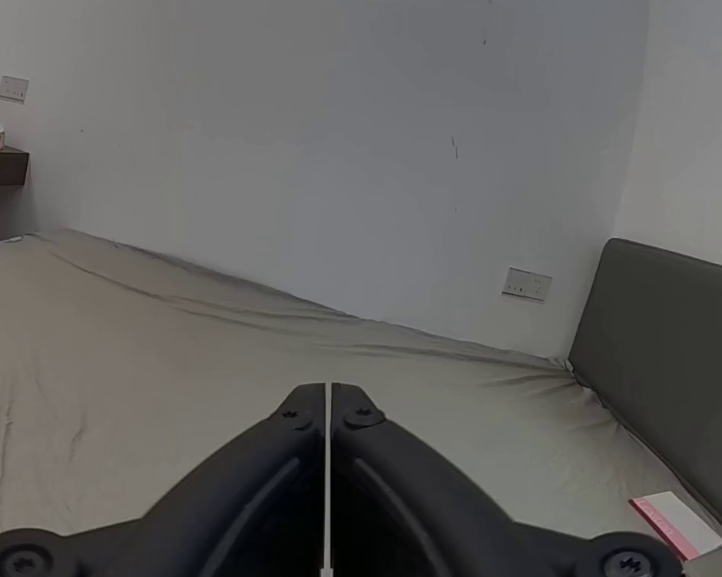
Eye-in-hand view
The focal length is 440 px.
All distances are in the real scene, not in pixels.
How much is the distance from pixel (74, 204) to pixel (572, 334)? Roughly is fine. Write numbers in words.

One hundred ninety-eight centimetres.

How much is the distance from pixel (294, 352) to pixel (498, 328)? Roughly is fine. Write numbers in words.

Seventy-nine centimetres.

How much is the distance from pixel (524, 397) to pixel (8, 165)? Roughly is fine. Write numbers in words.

One hundred ninety-eight centimetres.

